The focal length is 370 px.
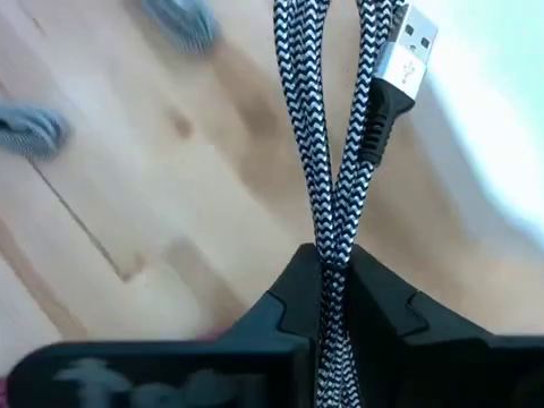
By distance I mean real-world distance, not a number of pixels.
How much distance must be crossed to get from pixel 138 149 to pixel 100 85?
49mm

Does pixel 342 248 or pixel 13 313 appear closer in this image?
pixel 342 248

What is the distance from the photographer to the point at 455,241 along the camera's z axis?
0.683 ft

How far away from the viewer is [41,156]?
23.2 cm

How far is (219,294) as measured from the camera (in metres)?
0.212

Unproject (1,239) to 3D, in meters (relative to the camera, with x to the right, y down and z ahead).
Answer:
(-0.156, 0.021, 0.225)

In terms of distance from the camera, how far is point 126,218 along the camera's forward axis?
223 millimetres

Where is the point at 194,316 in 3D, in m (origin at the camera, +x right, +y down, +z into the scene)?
(-0.043, 0.063, 0.211)

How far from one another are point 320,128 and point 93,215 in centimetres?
17.9

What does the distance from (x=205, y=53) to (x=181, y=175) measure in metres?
0.080

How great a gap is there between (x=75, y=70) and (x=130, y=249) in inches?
4.70

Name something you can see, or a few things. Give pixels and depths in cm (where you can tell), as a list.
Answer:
- pale wooden table (91, 170): 22.9 cm
- black-and-white cable (322, 125)

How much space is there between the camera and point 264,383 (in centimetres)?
3.4

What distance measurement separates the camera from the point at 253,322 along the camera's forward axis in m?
0.063

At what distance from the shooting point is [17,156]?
0.764 ft

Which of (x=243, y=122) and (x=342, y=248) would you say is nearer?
(x=342, y=248)

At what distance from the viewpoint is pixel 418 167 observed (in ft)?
0.710

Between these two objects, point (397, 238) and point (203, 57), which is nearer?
point (397, 238)
